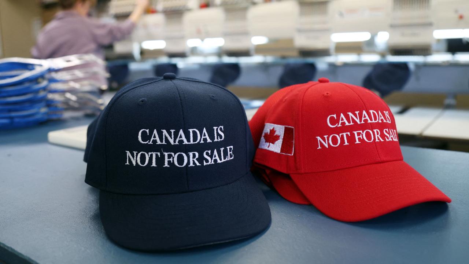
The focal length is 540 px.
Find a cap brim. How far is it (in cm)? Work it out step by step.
Location: (185, 216)
Endpoints: (103, 223), (269, 209)
Size in pixels = √((269 − 103)² + (223 − 209)²) = 167 px
Physical size ≈ 16.4 cm
Distance = focal length × physical size ÷ size in pixels = 540 × 16.4 ÷ 167 = 53.0 cm
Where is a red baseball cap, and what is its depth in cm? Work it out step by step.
Location: (336, 151)
Endpoints: (258, 110), (449, 202)
Size in pixels = √((449 − 258)² + (202 − 110)²) = 212 px
Physical size ≈ 23.9 cm
Distance = focal length × physical size ÷ size in pixels = 540 × 23.9 ÷ 212 = 60.9 cm
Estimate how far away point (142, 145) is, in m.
0.559
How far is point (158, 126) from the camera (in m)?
0.560
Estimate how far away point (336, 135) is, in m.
0.605
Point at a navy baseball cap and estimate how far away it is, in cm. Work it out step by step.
Location: (174, 166)
Endpoints: (113, 97), (240, 238)
Size in pixels = √((240 − 113)² + (238 − 97)²) = 190 px
Physical size ≈ 19.7 cm
Distance = focal length × physical size ÷ size in pixels = 540 × 19.7 ÷ 190 = 56.0 cm
